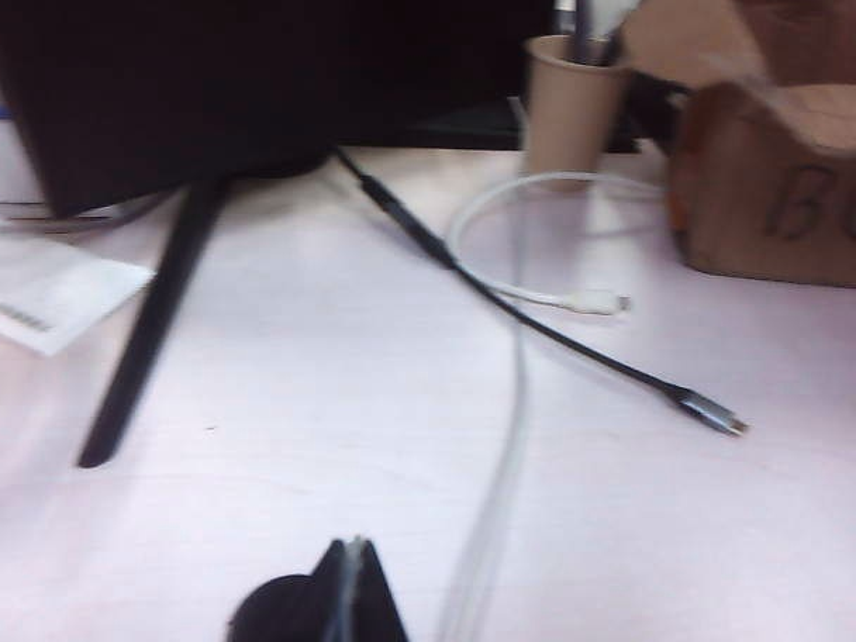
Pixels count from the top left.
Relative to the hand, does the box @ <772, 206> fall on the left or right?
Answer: right
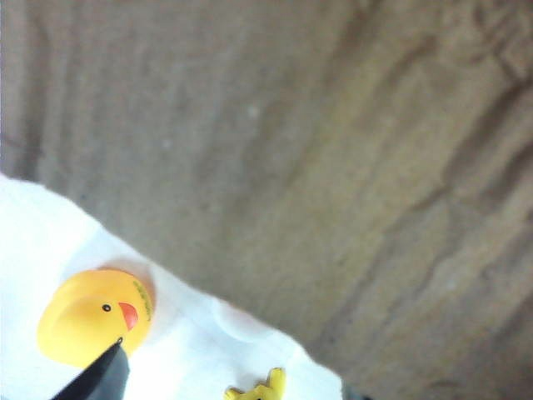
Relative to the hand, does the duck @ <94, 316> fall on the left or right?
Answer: left
